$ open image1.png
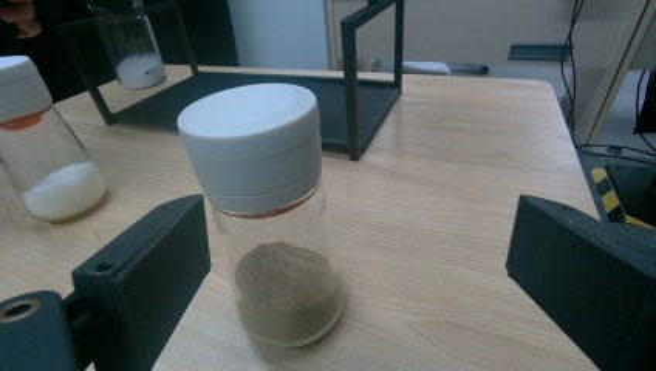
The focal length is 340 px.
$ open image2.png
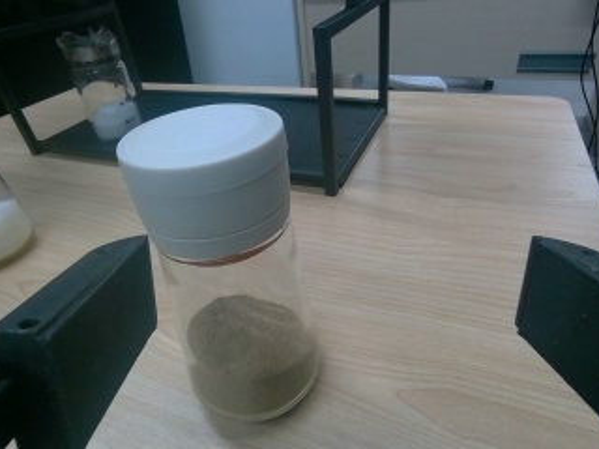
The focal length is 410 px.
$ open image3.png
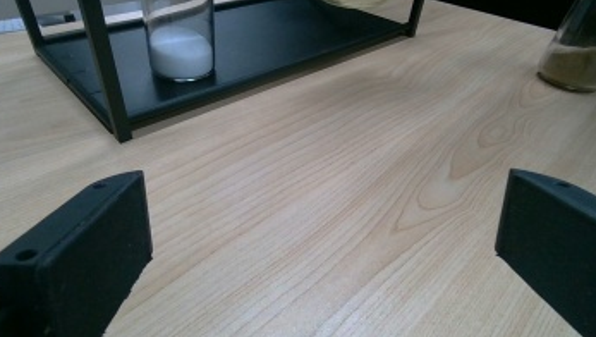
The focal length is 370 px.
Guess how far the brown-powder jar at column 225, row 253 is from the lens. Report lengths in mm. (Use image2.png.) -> 132 millimetres.
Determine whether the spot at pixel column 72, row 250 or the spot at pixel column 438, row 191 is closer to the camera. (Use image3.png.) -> The spot at pixel column 72, row 250.
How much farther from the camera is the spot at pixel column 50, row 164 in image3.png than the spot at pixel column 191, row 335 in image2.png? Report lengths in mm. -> 97 millimetres.
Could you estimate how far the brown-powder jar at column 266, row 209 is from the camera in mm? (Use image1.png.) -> 131 millimetres.
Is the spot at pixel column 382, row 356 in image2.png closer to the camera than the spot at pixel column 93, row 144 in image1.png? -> Yep.
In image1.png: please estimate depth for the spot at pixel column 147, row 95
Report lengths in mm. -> 625 millimetres.
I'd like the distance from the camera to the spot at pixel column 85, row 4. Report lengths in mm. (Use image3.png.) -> 217 millimetres.
